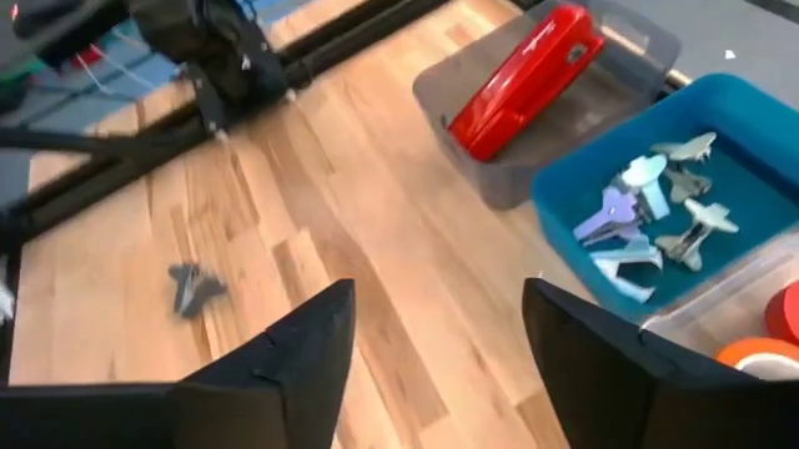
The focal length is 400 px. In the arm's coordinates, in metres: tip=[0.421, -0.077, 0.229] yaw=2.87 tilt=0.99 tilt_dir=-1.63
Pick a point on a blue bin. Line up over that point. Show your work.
Blue bin: at (749, 106)
Where the gripper would land: (518, 418)
Gap right in the image ≈ 0.209 m
Gap up in the image ≈ 0.204 m
Image right, in the arm's axes = (cos(yaw), sin(yaw)) = (cos(2.87), sin(2.87)) = (-0.963, 0.268)
Image up, in the arm's axes = (-sin(yaw), cos(yaw)) = (-0.268, -0.963)
Move = gap right * image right + gap up * image up = 0.209 * (-0.963, 0.268) + 0.204 * (-0.268, -0.963) = (-0.256, -0.140) m
Target = tip + move = (0.421, -0.077) + (-0.256, -0.140) = (0.165, -0.217) m
Length of the move = sqrt((-0.256)^2 + (-0.140)^2) = 0.292 m
Lined up already (within 0.02 m)? 0.292 >= 0.02, so no
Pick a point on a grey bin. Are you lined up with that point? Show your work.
Grey bin: at (631, 31)
Where the gripper would land: (518, 418)
Gap right in the image ≈ 0.150 m
Gap up in the image ≈ 0.300 m
Image right, in the arm's axes = (cos(yaw), sin(yaw)) = (cos(2.87), sin(2.87)) = (-0.963, 0.268)
Image up, in the arm's axes = (-sin(yaw), cos(yaw)) = (-0.268, -0.963)
Move = gap right * image right + gap up * image up = 0.150 * (-0.963, 0.268) + 0.300 * (-0.268, -0.963) = (-0.225, -0.249) m
Target = tip + move = (0.421, -0.077) + (-0.225, -0.249) = (0.196, -0.326) m
Length of the move = sqrt((-0.225)^2 + (-0.249)^2) = 0.336 m
Lined up (within 0.02 m)? 0.336 >= 0.02, so no
